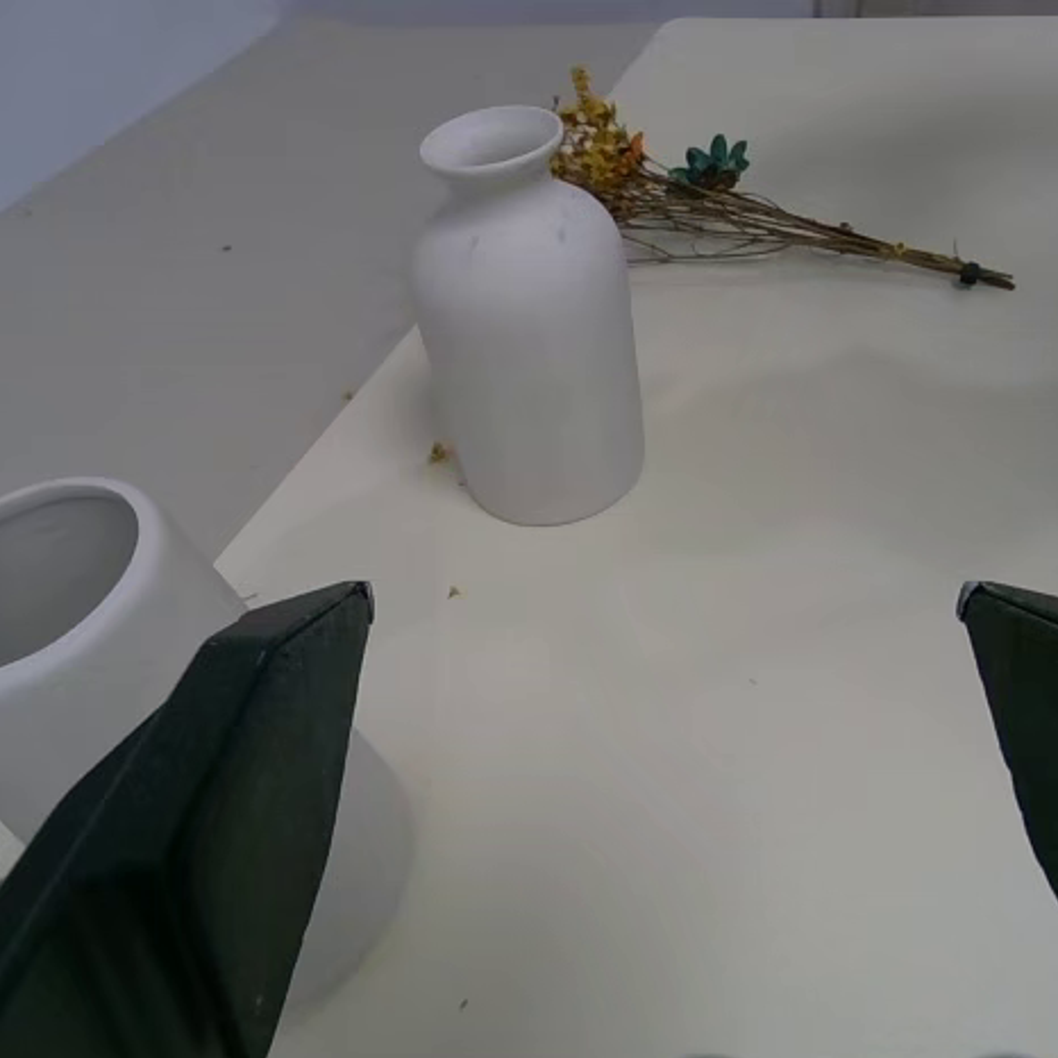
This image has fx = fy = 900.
| the narrow-necked white vase near (523, 296) camera depth | 27.1 centimetres |
| width of the narrow-necked white vase near (523, 296) | 7.1 centimetres |
| the narrow-necked white vase near (523, 296) real-world length | 14.1 centimetres |
